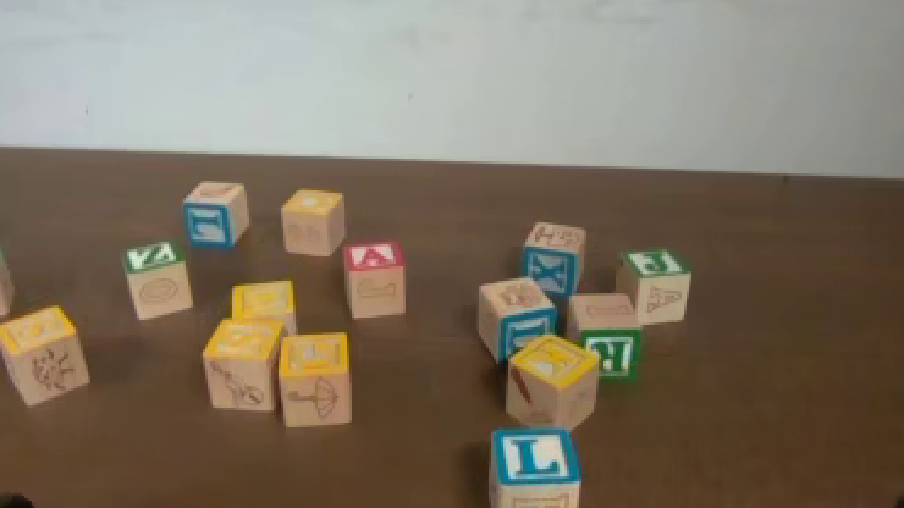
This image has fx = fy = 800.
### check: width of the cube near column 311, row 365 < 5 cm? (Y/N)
Y

